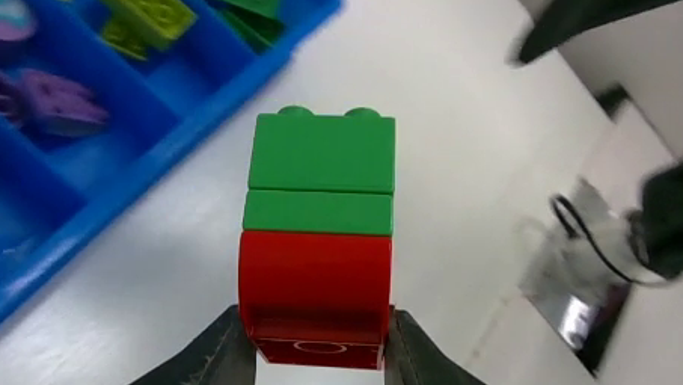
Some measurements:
> Along whichever side is longest, how long is the purple brick at (64,109)?
5.4 cm
> What distance separates the purple brick at (64,109) from the blue tray at (58,192)?
5.5 cm
> Along the viewing direction, how far away is the blue tray at (58,192)?
33.9 cm
